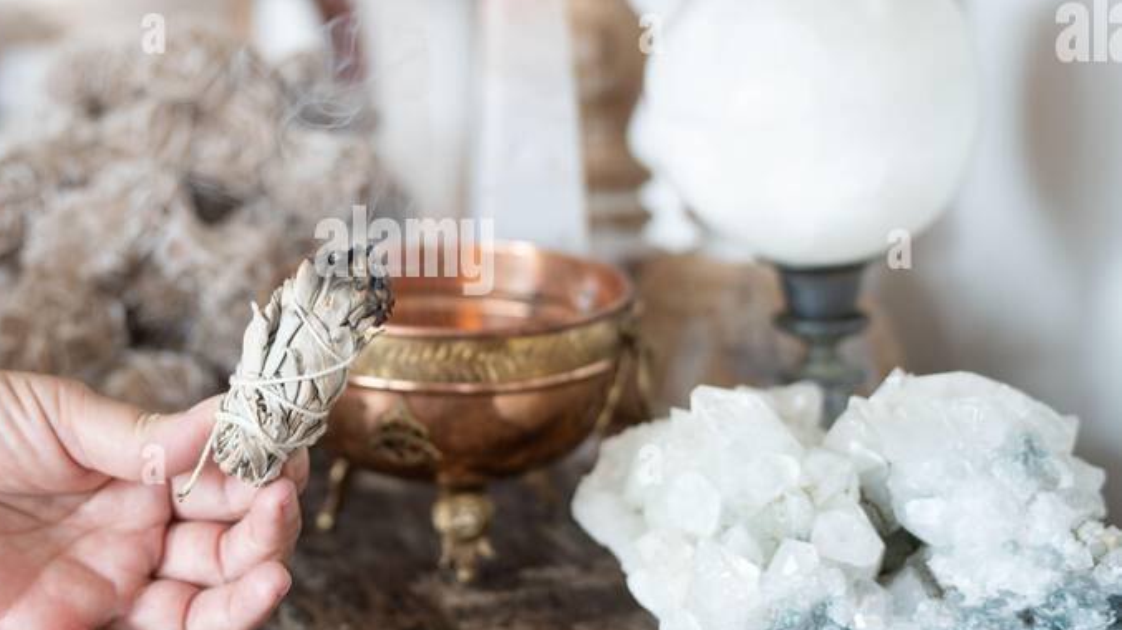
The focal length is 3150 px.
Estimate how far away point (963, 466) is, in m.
1.05
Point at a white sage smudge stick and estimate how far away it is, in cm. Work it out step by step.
Position in the image: (295, 365)
Endpoints: (188, 494), (365, 252)
Size in pixels = sqrt((365 - 188)**2 + (494 - 252)**2) = 300 px
Real size ~ 9.7 cm
Depth = focal length * real size / size in pixels = 3150 * 9.7 / 300 = 101.8 cm
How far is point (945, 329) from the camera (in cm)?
142.9
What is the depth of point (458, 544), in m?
1.19
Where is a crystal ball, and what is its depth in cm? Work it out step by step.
Position in the image: (816, 101)
Endpoints: (672, 176), (963, 22)
Size in pixels = sqrt((963 - 672)**2 + (176 - 22)**2) = 329 px
Real size ~ 12.3 cm
Depth = focal length * real size / size in pixels = 3150 * 12.3 / 329 = 117.8 cm
